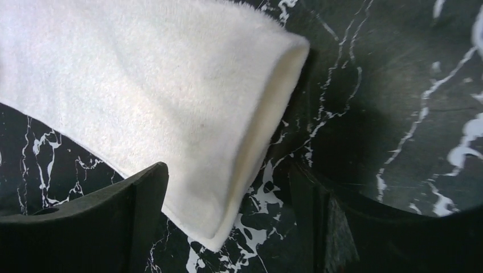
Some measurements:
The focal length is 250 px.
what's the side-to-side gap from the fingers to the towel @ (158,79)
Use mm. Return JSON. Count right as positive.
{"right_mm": -46}
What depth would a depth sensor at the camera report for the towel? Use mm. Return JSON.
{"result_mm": 162}
